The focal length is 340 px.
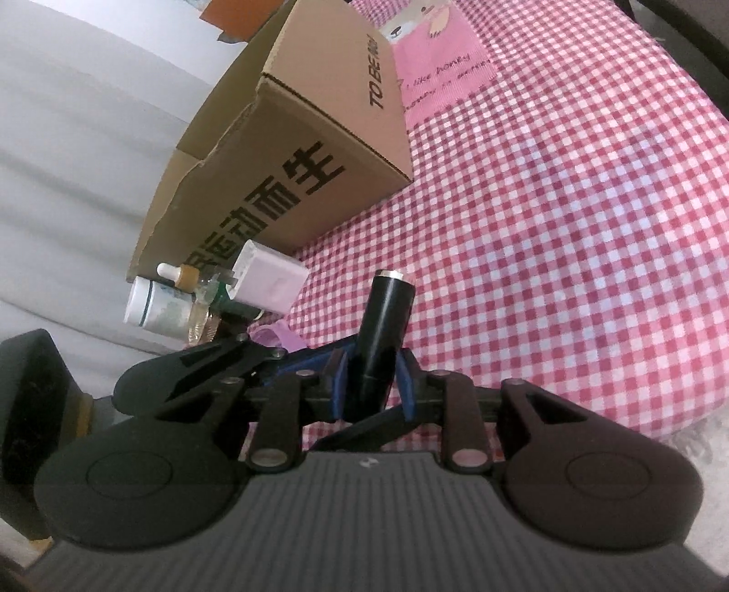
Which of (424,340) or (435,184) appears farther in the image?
(435,184)

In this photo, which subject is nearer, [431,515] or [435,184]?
[431,515]

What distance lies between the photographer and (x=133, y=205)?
1.121 meters

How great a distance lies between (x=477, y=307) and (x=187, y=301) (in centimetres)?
29.0

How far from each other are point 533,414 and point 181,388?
0.511 ft

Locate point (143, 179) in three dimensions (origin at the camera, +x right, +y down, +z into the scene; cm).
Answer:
(-93.4, -41.1, 115.6)

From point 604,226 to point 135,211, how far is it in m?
1.468

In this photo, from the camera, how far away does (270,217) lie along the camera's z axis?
0.230m

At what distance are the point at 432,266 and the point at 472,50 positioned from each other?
0.175 m

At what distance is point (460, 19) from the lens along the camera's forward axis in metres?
0.229

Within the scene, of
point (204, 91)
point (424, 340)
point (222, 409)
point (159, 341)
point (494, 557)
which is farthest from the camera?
point (204, 91)

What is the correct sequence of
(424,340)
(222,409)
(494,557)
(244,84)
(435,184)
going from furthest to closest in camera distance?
(244,84) → (435,184) → (424,340) → (222,409) → (494,557)

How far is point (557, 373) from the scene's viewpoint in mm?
114

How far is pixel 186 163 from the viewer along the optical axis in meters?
0.417

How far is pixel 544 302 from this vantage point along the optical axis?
129mm

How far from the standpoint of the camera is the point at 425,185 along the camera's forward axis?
19.9 cm

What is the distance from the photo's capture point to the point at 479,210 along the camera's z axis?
166mm

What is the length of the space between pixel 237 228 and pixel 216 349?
0.104 metres

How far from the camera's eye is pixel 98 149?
1006mm

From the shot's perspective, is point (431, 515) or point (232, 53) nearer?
point (431, 515)

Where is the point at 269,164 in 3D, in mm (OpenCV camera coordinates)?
(-56, -65, 182)

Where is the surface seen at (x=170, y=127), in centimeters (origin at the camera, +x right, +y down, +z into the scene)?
(-90.7, -68.8, 126.4)

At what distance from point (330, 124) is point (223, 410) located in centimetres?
14.3
